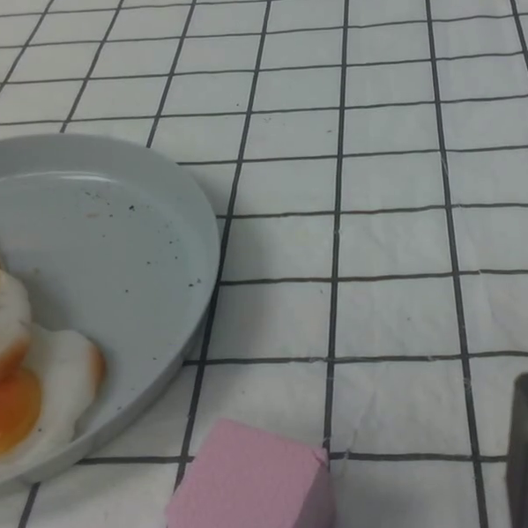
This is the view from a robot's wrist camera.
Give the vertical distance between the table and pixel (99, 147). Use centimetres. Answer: 1.6 centimeters
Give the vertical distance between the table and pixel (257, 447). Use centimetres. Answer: 3.5 centimeters
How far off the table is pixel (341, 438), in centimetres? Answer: 0.0 centimeters
